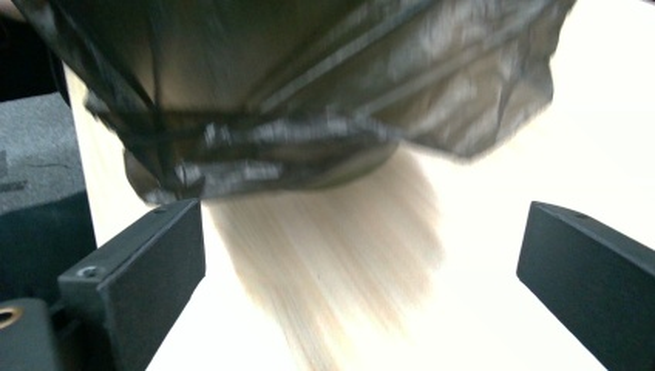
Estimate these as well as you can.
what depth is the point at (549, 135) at Approximately 256 millimeters.
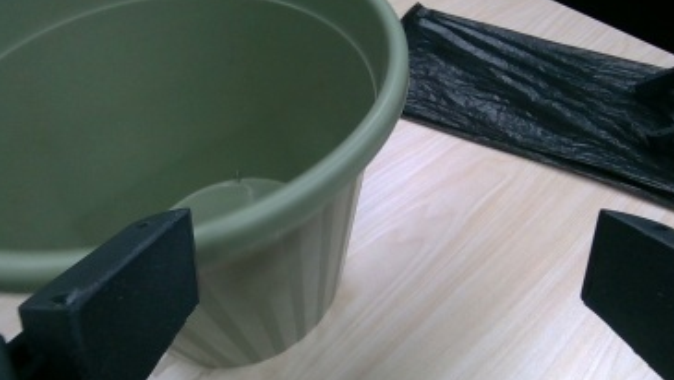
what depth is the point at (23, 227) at Approximately 230 millimeters.
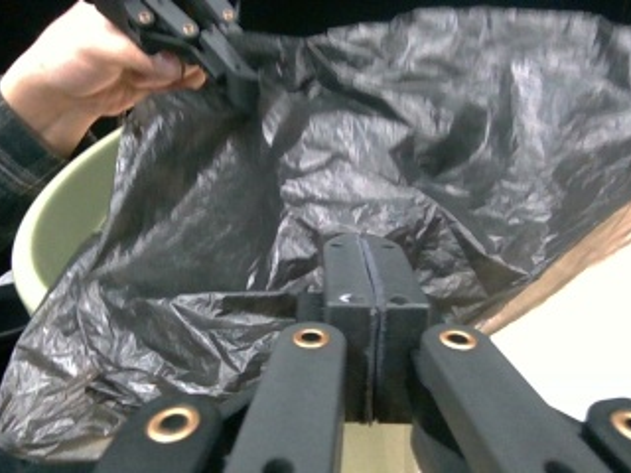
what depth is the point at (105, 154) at Approximately 229 millimeters.
